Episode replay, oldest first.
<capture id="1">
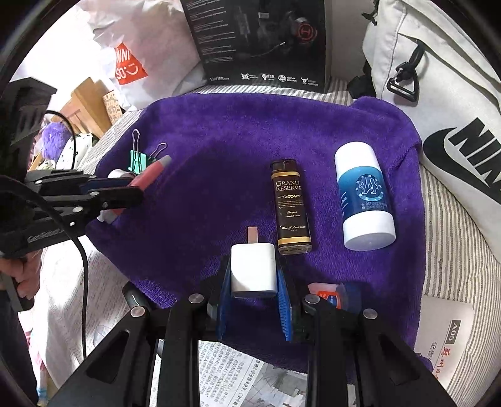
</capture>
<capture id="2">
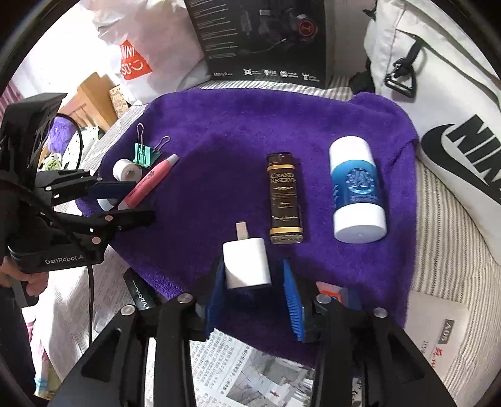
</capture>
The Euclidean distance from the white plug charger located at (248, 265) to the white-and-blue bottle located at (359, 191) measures 81 millimeters.
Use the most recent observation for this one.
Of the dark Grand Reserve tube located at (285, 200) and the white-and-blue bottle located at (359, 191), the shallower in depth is the white-and-blue bottle.
